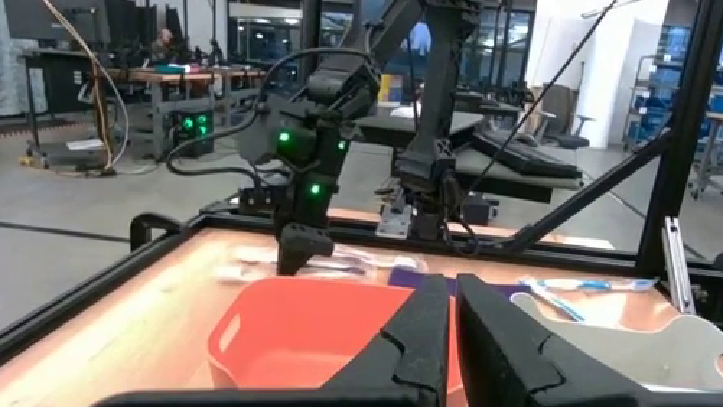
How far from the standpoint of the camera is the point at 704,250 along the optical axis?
2977 millimetres

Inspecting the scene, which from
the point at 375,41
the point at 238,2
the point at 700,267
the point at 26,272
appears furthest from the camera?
the point at 238,2

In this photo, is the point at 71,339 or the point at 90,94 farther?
the point at 90,94

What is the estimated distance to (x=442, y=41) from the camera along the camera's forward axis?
65.8 cm

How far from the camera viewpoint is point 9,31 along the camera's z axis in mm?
3708

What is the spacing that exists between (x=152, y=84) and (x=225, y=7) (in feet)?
5.182

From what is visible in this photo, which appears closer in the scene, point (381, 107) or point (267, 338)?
point (267, 338)

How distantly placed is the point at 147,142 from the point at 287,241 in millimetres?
4232

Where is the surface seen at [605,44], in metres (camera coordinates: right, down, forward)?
(2.464, -1.615, 4.516)

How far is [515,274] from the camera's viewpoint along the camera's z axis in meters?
0.682

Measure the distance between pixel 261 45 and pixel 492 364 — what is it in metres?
5.495

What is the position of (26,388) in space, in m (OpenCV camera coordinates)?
(-0.269, 0.150, 0.400)

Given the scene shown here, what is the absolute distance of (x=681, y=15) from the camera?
433.7 centimetres

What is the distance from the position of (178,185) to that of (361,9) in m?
2.955

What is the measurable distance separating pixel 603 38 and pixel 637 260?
464.8 centimetres

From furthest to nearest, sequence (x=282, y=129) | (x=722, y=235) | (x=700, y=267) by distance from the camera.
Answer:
(x=722, y=235)
(x=700, y=267)
(x=282, y=129)

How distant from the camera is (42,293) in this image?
212.3cm

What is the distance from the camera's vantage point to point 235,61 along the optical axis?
16.985 ft

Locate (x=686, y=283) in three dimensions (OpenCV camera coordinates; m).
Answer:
(0.461, 0.114, 0.619)

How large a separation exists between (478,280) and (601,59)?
5279 millimetres

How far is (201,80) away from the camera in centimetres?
461.1

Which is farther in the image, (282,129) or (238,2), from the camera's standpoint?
(238,2)

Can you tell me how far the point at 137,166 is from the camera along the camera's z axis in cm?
411.0
